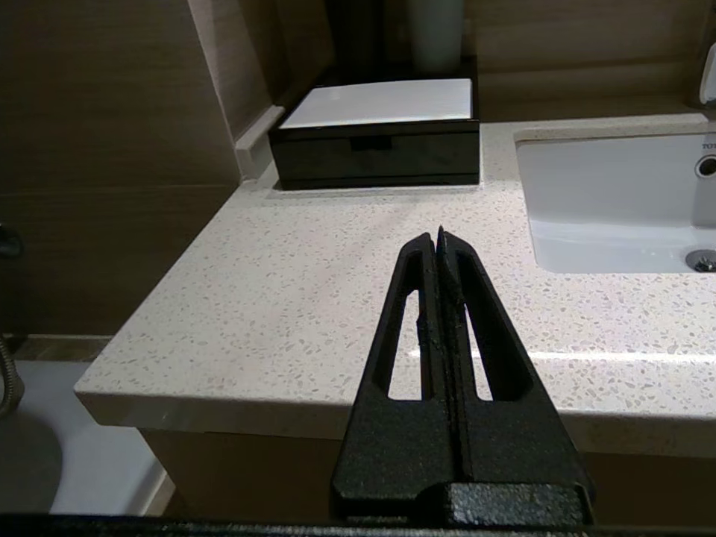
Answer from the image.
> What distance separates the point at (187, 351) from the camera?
approximately 355 millimeters
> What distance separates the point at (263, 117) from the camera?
approximately 629 millimeters
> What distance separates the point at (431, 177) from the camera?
approximately 500 millimeters
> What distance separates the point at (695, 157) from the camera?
approximately 568 millimeters
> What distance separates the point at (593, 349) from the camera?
approximately 294 millimeters
